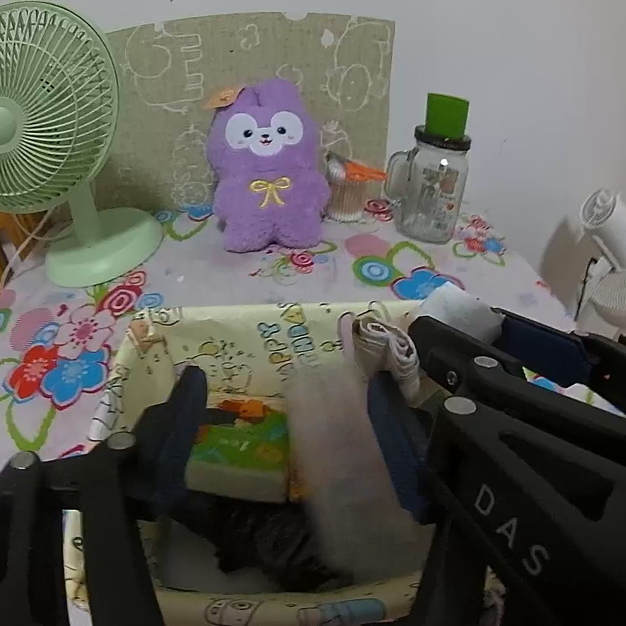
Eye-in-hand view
Query: In a frame centered on the green fan with image x pointing right, is the x coordinate of the purple plush toy negative or positive?
Result: positive
Query: Pulling a string tight with the green fan as the anchor and the purple plush toy as the far end, which way does it stretch in the image, right or left?
Result: right
Query: If a sonar at the camera pinged, whose echo would come back last, the green fan or the purple plush toy?
Result: the purple plush toy
Query: Suppose a laser rangefinder on the camera measures both. Which reflection returns later, the green fan or the purple plush toy?
Result: the purple plush toy
